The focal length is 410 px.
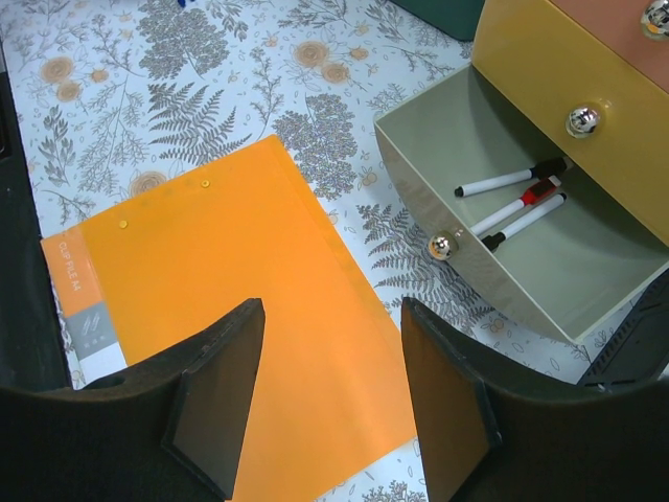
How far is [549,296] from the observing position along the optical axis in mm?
317

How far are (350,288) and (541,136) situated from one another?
0.23 metres

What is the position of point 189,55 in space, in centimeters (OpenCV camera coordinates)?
(-17.1, -23.5, 48.0)

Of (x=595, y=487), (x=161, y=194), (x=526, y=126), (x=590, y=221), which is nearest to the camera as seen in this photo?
(x=595, y=487)

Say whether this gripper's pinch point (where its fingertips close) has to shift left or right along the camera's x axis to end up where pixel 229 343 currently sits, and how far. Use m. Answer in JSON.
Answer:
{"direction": "left", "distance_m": 0.024}

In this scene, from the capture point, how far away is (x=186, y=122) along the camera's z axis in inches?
17.55

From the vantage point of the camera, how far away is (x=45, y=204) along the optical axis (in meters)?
0.42

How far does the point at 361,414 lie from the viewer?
0.33 m

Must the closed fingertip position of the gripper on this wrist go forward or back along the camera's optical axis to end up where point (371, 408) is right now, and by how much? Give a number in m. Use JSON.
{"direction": "forward", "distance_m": 0.184}

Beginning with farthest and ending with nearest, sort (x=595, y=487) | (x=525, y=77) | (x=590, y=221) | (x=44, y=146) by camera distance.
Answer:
(x=44, y=146) → (x=590, y=221) → (x=525, y=77) → (x=595, y=487)

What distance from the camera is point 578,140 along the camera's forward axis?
11.14 inches

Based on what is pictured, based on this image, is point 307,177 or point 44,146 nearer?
point 307,177

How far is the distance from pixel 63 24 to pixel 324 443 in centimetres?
58.0

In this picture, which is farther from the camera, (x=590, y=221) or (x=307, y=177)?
(x=307, y=177)

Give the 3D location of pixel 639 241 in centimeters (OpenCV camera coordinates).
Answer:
(22.8, -1.1, 30.5)

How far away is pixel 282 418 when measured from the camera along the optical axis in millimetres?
331

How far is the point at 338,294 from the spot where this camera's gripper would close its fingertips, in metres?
0.22

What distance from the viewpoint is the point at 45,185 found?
0.43 metres

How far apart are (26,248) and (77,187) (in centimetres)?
7.7

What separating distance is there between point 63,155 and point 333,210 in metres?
0.30

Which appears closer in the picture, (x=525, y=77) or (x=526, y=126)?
(x=525, y=77)

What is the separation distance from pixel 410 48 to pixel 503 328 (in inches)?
12.90

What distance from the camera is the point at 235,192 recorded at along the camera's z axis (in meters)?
0.40

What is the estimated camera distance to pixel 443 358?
0.09 metres

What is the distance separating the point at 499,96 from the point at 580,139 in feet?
0.34

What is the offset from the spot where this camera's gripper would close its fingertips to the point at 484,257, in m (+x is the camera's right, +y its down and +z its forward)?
(0.108, -0.018, 0.142)

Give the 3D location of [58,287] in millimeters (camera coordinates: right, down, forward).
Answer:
(-251, 29, 369)
